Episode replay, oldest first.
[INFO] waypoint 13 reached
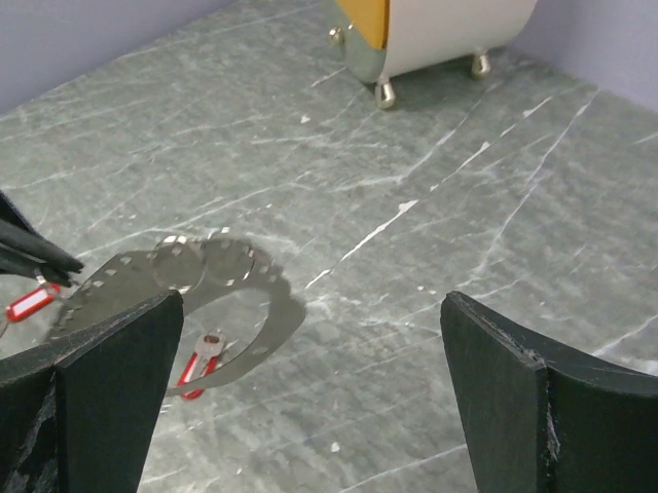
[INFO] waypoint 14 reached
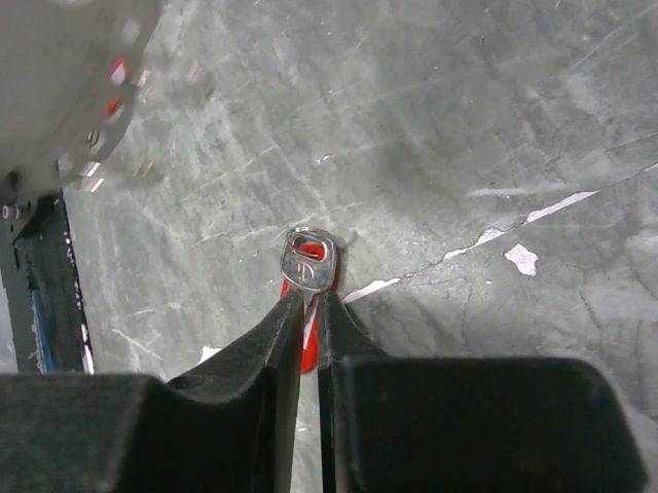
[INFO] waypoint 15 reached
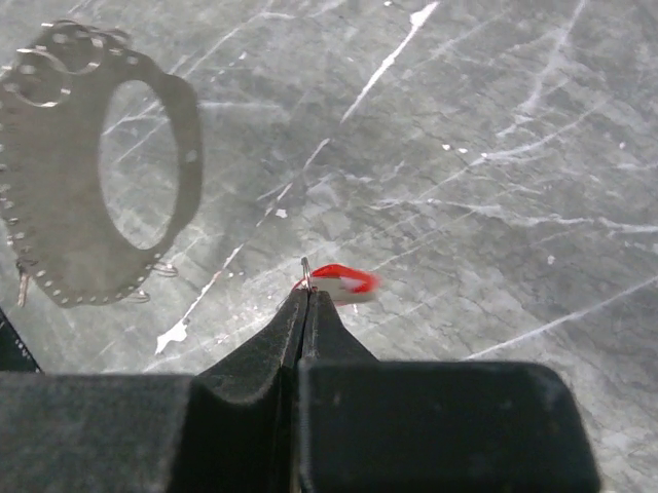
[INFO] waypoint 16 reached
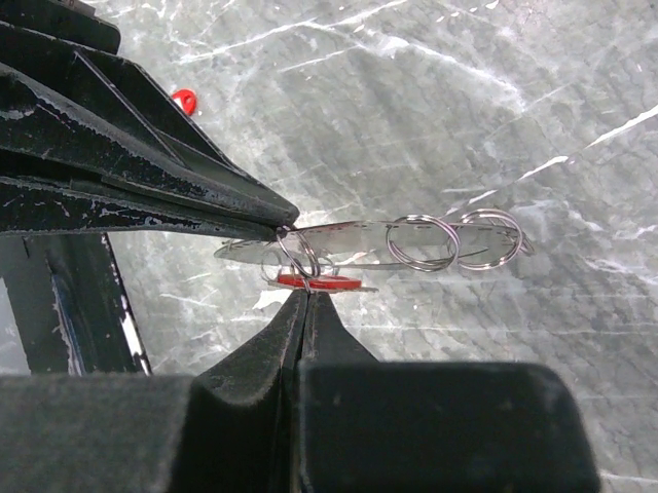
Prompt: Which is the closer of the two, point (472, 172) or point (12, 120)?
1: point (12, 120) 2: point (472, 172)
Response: 1

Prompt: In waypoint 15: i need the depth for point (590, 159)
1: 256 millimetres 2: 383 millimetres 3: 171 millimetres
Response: 1

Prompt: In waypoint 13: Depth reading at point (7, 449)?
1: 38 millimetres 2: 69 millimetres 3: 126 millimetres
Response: 2

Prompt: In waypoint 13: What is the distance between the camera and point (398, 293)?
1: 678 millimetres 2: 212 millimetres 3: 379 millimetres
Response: 3

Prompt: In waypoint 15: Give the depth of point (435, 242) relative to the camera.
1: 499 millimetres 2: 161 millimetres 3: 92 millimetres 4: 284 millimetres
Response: 4

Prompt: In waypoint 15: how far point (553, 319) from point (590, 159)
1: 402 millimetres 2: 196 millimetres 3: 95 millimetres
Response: 3

